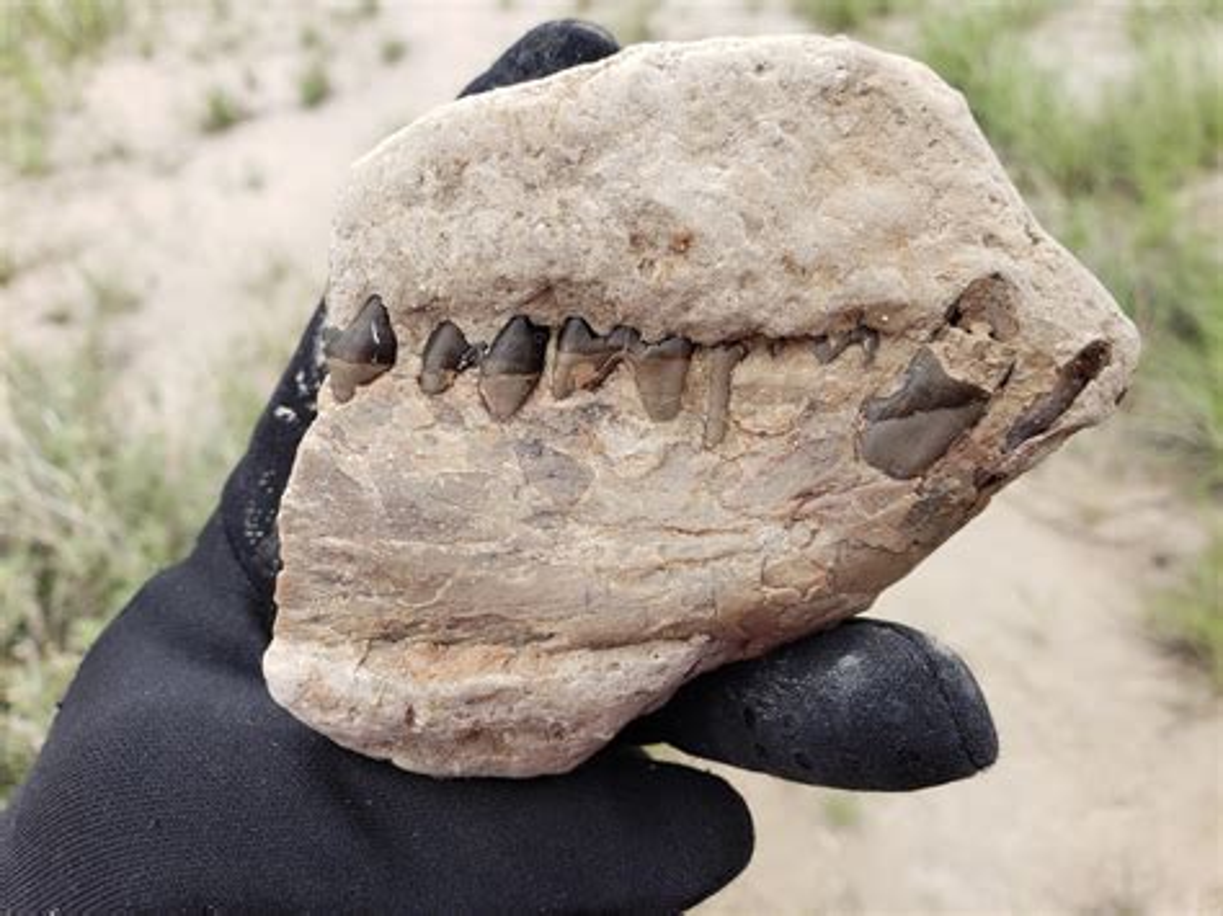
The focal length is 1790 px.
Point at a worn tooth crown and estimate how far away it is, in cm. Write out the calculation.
Pixel: (919, 419)
Opposite edges: (868, 463), (966, 383)
Size in the image = √((966 - 868)² + (463 - 383)²) = 127 px
Real size ≈ 1.9 cm
Distance from the camera = focal length × real size / size in the image = 1790 × 1.9 / 127 = 26.8 cm
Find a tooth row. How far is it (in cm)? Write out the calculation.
Pixel: (571, 365)
Opposite edges: (323, 349), (870, 359)
Size in the image = √((870 - 323)² + (359 - 349)²) = 547 px
Real size ≈ 8.2 cm
Distance from the camera = focal length × real size / size in the image = 1790 × 8.2 / 547 = 26.8 cm
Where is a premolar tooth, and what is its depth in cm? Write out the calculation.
Pixel: (512, 367)
Opposite edges: (494, 416), (530, 321)
Size in the image = √((530 - 494)² + (416 - 321)²) = 102 px
Real size ≈ 1.5 cm
Distance from the camera = focal length × real size / size in the image = 1790 × 1.5 / 102 = 26.3 cm
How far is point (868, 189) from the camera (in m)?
0.253
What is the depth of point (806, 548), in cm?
27.1
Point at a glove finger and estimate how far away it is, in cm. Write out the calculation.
Pixel: (839, 713)
Opposite edges: (625, 734), (989, 713)
Size in the image = √((989 - 625)² + (734 - 713)²) = 365 px
Real size ≈ 5.6 cm
Distance from the camera = focal length × real size / size in the image = 1790 × 5.6 / 365 = 27.5 cm
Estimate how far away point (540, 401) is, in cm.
27.3
